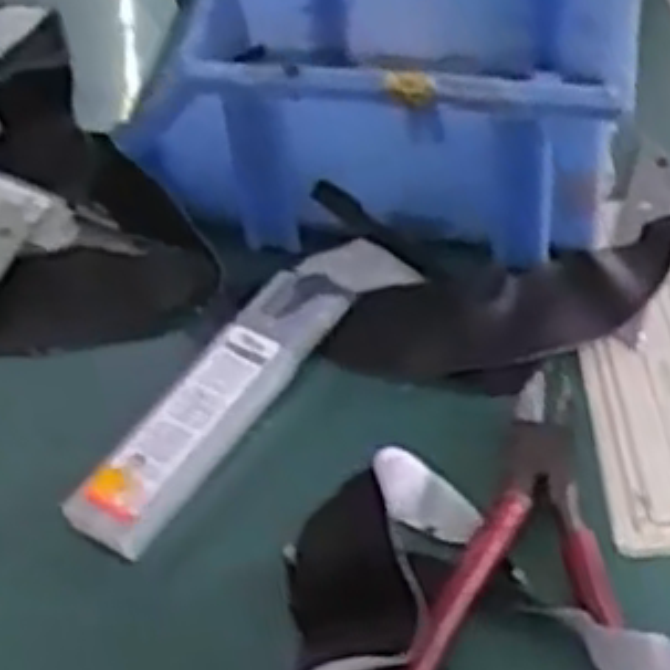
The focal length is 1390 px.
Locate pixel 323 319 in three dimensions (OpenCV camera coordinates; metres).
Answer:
(-0.003, -0.005, 0.456)

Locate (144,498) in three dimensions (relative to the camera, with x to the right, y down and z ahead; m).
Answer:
(-0.055, 0.047, 0.418)

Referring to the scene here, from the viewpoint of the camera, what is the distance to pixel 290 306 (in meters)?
0.466

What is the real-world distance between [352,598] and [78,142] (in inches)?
9.55

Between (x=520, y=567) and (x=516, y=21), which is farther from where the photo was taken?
(x=516, y=21)

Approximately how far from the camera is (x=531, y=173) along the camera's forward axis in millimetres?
453

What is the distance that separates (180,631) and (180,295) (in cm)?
12.5

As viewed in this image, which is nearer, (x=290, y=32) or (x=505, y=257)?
(x=505, y=257)

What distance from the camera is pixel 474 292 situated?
467 millimetres

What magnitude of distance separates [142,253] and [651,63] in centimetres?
23.9

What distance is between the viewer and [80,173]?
51.1cm

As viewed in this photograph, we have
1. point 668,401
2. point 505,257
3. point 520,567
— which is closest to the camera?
point 520,567

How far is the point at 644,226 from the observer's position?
49.6 centimetres

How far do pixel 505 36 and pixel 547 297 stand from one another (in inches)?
5.42

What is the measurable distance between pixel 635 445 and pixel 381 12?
21.5 centimetres

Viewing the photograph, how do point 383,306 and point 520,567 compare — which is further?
point 383,306

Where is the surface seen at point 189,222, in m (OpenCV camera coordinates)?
(-0.051, -0.040, 0.493)

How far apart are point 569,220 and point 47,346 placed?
0.181 m

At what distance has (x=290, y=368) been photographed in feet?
1.487

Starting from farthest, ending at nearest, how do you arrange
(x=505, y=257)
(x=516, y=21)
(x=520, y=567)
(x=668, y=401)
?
(x=516, y=21) > (x=505, y=257) > (x=668, y=401) > (x=520, y=567)

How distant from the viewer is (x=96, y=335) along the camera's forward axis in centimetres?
48.1

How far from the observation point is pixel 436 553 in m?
0.412

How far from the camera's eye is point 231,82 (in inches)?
17.63
